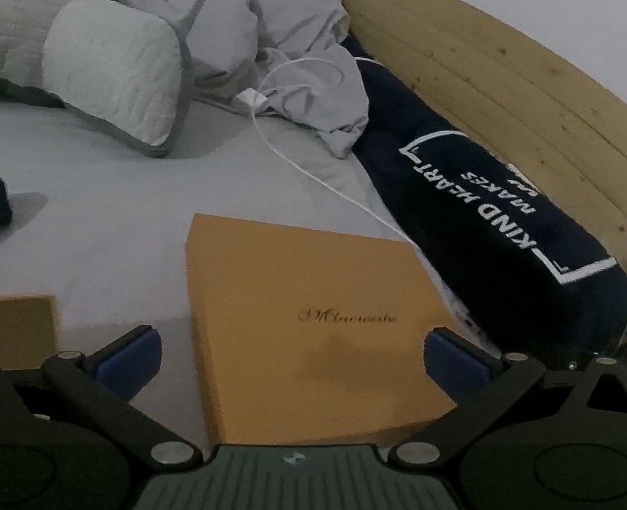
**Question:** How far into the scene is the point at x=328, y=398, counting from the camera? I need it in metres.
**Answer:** 0.317 m

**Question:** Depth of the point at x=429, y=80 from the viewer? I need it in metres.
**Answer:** 0.976 m

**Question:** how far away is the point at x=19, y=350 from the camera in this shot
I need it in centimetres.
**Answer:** 22.4 cm

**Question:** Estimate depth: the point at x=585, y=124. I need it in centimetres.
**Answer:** 68.1 cm

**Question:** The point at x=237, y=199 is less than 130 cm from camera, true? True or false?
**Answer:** true

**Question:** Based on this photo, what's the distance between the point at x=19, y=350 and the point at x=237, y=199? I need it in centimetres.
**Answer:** 36.0 cm

